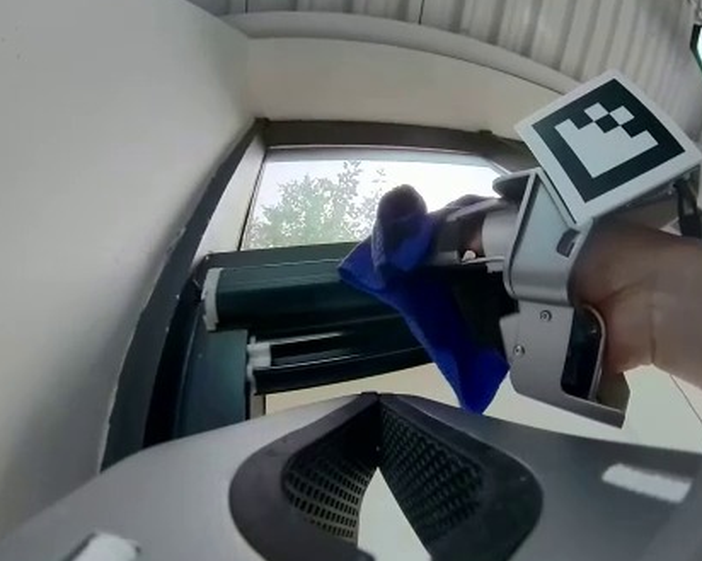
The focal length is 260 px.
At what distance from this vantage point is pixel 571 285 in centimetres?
8.2

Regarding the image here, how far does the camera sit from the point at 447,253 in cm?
14.5

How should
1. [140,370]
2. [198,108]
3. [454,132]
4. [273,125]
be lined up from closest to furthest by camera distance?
1. [140,370]
2. [198,108]
3. [273,125]
4. [454,132]

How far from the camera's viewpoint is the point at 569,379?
0.09m

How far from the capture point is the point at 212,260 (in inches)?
10.24

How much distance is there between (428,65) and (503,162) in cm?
47.8

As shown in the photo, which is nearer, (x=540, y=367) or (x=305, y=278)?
(x=540, y=367)

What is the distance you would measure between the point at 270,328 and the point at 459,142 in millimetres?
1117

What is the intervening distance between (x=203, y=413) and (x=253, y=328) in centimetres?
7.2

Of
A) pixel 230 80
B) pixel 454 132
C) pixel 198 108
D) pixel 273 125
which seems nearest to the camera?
pixel 198 108

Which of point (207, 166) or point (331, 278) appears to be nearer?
point (331, 278)

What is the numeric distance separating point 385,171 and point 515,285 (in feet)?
2.81

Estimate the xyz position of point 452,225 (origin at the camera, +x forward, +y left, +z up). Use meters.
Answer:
(0.142, -0.059, 0.032)

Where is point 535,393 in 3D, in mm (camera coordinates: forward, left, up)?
(102, -89, -56)

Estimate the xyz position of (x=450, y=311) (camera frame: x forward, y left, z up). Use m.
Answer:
(0.166, -0.067, -0.021)

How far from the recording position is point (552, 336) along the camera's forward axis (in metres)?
0.10

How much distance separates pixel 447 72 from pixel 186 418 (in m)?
1.19

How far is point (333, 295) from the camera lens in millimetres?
206

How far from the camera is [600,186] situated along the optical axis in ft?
0.23

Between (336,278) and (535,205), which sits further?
(336,278)

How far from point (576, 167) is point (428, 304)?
0.382 ft

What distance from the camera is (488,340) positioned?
5.85 inches

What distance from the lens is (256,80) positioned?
71.7cm
